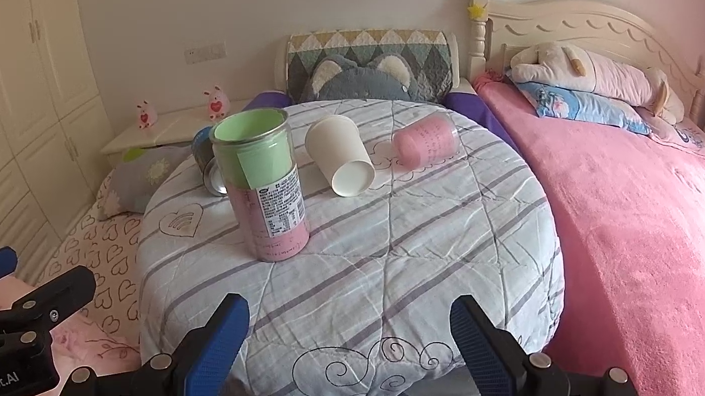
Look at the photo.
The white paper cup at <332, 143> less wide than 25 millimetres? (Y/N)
N
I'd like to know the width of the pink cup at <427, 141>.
56 millimetres
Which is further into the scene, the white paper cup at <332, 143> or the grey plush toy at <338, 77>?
the grey plush toy
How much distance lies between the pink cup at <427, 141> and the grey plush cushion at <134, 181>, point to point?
1226 millimetres
